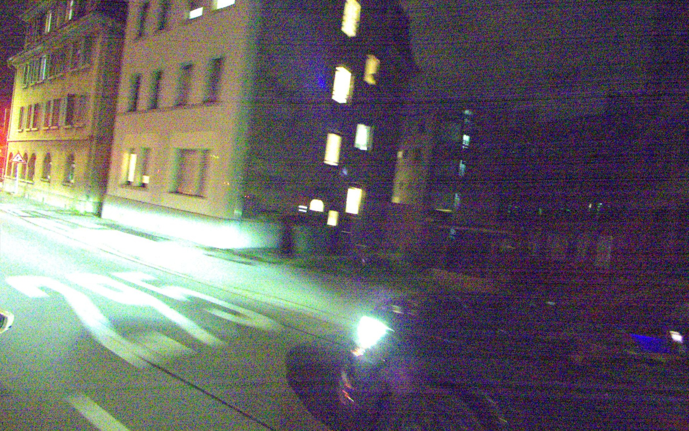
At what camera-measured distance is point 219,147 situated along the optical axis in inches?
462

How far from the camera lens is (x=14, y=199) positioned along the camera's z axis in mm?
21806

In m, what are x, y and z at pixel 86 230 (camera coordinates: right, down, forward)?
(-8.90, 0.16, 12.16)

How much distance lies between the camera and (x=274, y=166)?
12793 millimetres

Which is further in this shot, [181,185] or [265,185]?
[181,185]

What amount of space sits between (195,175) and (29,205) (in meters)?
12.7

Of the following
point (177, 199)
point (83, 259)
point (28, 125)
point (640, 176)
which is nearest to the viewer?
point (83, 259)

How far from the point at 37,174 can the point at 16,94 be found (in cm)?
961

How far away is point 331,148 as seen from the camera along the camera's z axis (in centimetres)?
1688

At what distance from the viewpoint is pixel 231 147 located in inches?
446

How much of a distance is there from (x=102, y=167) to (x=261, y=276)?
16074mm

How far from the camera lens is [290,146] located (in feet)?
43.8

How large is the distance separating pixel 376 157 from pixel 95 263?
44.1ft

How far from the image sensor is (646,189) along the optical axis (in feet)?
69.5

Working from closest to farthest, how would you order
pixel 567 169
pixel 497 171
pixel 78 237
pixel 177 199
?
pixel 78 237, pixel 177 199, pixel 497 171, pixel 567 169

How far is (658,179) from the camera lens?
58.6 ft

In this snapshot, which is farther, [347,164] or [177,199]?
[347,164]

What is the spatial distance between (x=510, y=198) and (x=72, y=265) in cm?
5683

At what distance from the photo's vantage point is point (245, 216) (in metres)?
12.0

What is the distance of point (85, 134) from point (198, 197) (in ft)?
37.1

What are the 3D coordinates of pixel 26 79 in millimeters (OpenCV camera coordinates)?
(-23303, -10188, 25778)

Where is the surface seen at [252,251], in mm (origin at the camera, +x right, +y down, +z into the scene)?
(-3066, 823, 11620)

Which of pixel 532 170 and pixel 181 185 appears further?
pixel 532 170
